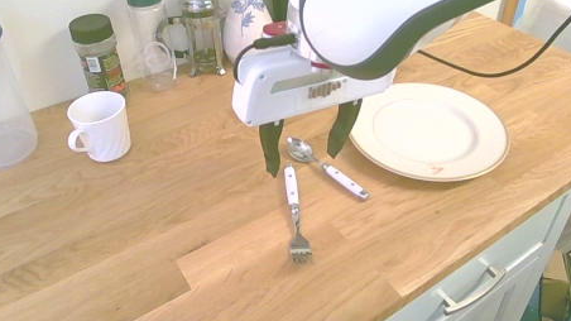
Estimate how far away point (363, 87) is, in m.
0.583
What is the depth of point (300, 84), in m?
0.532
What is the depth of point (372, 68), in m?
0.363
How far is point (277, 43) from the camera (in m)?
0.498
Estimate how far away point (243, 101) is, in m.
0.510
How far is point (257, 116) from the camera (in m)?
0.526
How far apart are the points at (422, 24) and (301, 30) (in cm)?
18.1
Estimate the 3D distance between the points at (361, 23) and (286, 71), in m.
0.176
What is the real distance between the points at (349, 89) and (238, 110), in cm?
13.4
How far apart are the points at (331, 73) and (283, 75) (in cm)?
6.4
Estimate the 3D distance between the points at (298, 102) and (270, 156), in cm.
8.8
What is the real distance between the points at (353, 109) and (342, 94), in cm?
4.4
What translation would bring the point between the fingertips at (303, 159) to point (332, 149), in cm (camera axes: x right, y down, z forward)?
3.8, -1.2, 1.0
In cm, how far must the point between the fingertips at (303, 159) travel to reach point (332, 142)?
4.4
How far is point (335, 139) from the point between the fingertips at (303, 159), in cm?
4.8
